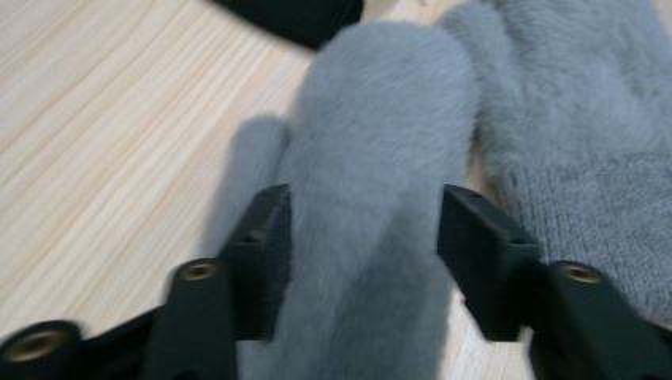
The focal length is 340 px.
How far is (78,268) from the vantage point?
14.4 centimetres

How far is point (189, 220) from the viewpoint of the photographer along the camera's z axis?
15.3 centimetres

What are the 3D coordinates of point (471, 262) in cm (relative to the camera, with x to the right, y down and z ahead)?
(3.3, 1.7, 8.2)

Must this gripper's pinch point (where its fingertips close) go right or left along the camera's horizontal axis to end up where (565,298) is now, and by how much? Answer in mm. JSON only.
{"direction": "right", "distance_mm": 29}

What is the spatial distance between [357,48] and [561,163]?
0.348 ft

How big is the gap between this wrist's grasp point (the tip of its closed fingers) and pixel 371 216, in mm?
22

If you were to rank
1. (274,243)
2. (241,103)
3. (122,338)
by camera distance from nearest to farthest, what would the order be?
(122,338)
(274,243)
(241,103)

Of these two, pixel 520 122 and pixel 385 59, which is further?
pixel 385 59

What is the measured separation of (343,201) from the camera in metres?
0.137

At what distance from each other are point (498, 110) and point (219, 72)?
14.1cm

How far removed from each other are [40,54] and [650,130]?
29.8cm

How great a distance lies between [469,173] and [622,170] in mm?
57

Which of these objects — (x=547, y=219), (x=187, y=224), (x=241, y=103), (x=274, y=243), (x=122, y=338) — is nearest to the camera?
(x=122, y=338)

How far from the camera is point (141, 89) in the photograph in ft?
0.586

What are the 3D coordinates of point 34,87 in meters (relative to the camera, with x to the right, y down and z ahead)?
(-0.156, -0.053, 0.177)

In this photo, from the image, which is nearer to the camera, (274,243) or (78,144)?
(274,243)

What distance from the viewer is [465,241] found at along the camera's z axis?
0.085 meters

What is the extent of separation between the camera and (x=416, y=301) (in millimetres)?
126

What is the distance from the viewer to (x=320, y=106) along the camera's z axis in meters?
0.164

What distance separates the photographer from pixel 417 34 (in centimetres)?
17.4

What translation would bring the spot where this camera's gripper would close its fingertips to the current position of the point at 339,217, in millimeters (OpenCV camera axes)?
(-9, 4, 22)

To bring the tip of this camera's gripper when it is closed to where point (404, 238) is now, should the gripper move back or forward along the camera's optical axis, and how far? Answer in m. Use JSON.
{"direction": "forward", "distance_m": 0.021}

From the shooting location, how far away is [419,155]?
5.72 inches

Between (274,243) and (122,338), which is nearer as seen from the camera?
(122,338)

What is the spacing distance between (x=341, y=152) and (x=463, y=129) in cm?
5.9

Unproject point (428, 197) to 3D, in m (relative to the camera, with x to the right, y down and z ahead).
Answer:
(0.039, 0.003, 0.140)

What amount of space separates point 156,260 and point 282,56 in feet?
0.400
